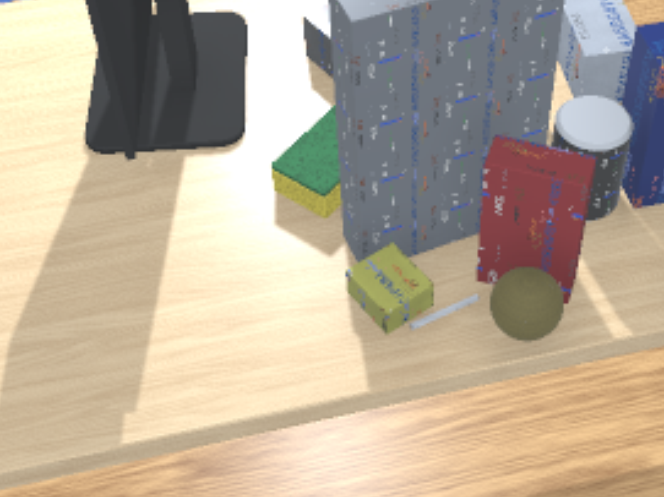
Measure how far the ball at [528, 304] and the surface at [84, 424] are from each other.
Around 39.7 centimetres
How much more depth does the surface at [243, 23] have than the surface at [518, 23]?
Around 40.4 centimetres
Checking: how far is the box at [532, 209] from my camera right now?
Around 98.7 centimetres
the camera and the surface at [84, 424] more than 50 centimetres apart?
Yes
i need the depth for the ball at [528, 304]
Around 99.9 centimetres
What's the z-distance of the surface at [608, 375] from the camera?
Around 184.6 centimetres
